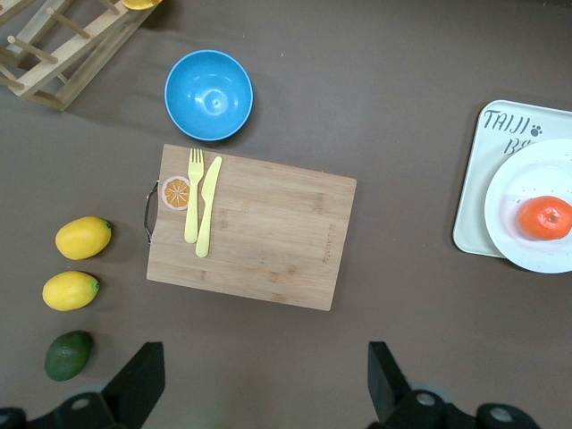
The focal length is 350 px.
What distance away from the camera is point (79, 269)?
2.017 feet

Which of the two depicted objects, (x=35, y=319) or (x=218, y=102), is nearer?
(x=218, y=102)

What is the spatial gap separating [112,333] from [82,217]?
0.218 metres

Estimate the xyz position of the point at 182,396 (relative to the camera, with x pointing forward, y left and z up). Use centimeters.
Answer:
(64.7, 20.0, -33.5)

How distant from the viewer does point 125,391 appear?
11.6cm

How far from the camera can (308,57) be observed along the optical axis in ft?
1.884

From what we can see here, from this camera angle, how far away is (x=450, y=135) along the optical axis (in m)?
0.595

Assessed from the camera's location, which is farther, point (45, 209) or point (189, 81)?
point (45, 209)

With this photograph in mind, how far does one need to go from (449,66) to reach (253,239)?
0.442 m

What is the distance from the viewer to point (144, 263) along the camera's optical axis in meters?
0.615

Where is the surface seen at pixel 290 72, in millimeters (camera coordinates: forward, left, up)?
(577, -2, 243)

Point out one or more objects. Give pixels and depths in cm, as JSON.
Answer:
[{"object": "plate", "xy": [536, 192], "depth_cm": 60.6}]

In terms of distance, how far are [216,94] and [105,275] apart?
37.5cm

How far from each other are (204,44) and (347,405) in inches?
27.37

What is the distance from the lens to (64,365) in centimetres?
58.0

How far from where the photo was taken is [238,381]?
64.4 cm

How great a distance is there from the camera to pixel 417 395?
106 millimetres

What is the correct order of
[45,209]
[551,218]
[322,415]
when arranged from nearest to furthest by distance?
[551,218] < [45,209] < [322,415]
